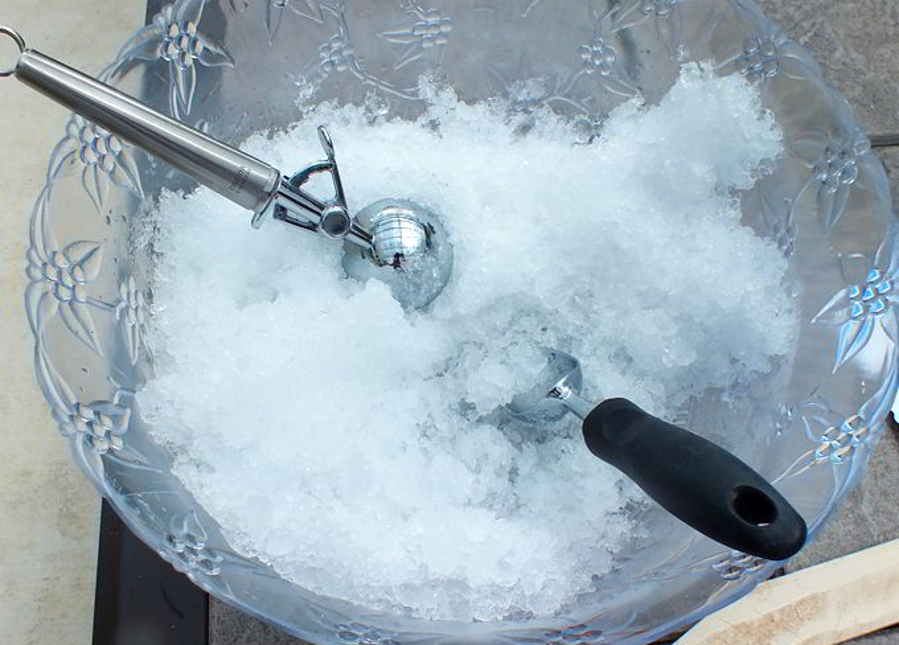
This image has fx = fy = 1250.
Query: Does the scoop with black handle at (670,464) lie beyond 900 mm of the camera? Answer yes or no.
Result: no
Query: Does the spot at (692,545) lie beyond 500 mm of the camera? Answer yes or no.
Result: yes
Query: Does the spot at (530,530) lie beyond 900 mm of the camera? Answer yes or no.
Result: no
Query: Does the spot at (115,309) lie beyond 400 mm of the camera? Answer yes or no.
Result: yes
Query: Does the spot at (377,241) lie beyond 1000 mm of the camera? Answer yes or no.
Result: no
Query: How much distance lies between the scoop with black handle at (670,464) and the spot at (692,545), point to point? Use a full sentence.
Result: Going straight from the scoop with black handle at (670,464) to the spot at (692,545) covers 3.8 in.
